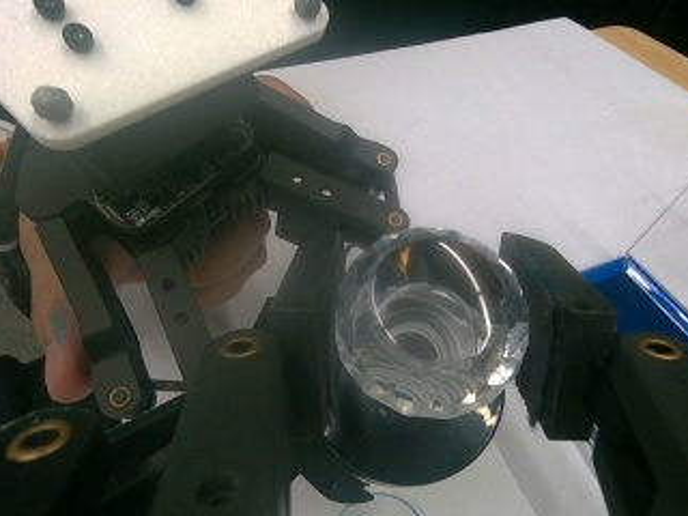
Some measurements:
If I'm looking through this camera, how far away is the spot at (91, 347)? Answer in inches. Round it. 5 inches
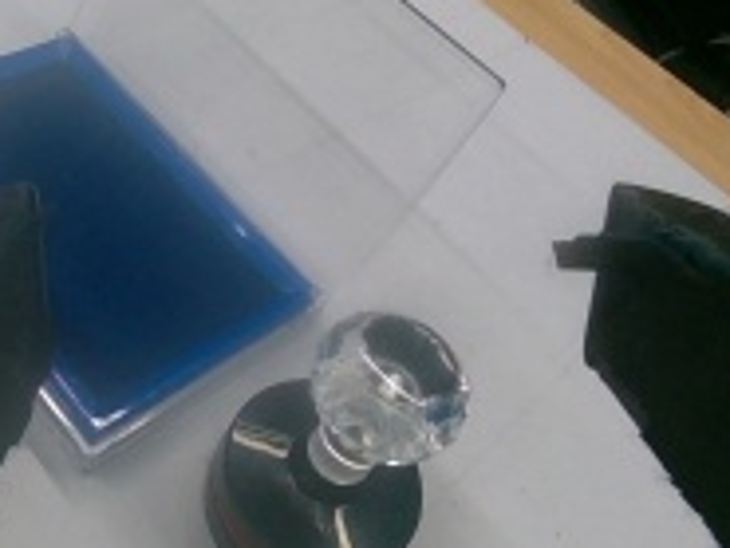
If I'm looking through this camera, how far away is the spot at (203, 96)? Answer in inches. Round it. 12 inches
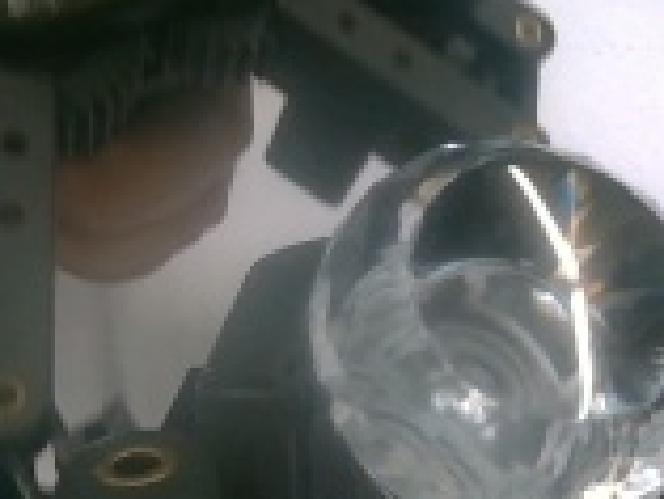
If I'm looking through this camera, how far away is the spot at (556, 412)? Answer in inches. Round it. 3 inches
